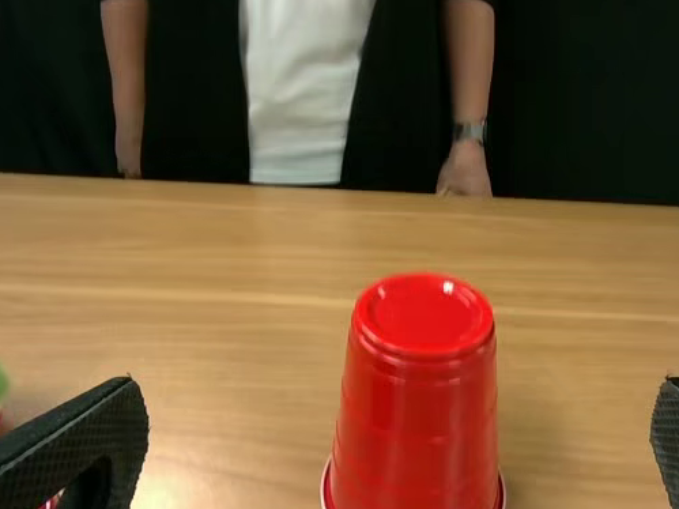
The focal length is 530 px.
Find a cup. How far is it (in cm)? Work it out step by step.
Pixel: (412, 467)
Edges: (340, 406), (495, 406)
Span in pixels = 495 - 340 = 155 px
Physical span ≈ 7.0 cm
Depth = focal length · physical span / span in pixels = 530 · 7.0 / 155 = 23.9 cm
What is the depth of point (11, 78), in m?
0.752
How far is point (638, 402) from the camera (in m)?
0.342
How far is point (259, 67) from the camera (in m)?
0.634
